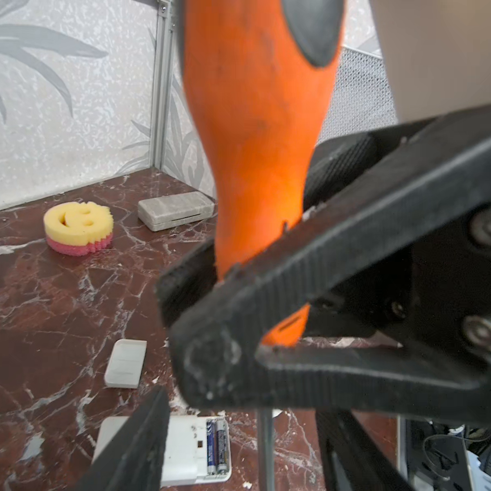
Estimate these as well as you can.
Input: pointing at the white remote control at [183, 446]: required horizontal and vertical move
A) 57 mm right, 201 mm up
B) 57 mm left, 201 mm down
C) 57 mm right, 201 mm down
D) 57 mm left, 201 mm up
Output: B) 57 mm left, 201 mm down
